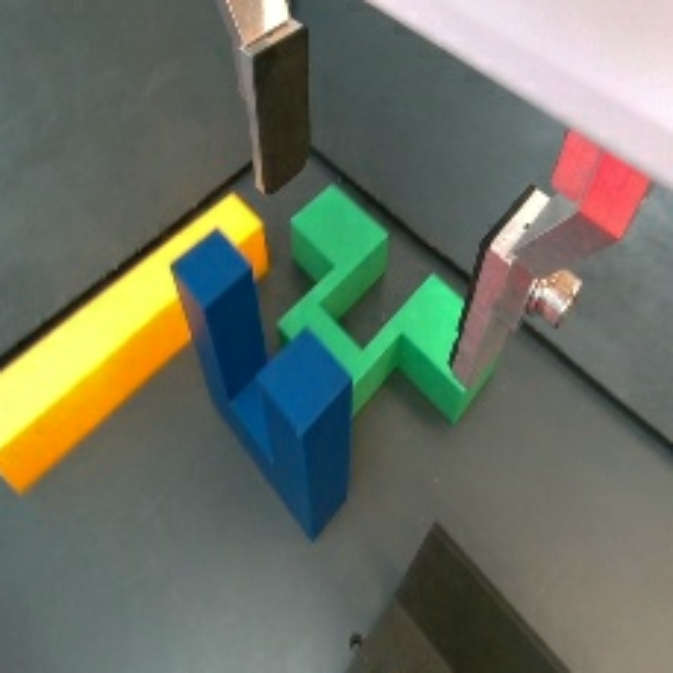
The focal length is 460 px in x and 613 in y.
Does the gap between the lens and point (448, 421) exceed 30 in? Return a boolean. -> False
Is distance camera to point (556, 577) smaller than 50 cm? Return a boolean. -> True
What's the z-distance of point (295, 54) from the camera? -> ~13.4 cm.
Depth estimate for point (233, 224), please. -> ~33.2 cm.
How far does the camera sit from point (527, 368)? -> ~32.1 cm.
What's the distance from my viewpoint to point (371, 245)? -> ~33.5 cm.
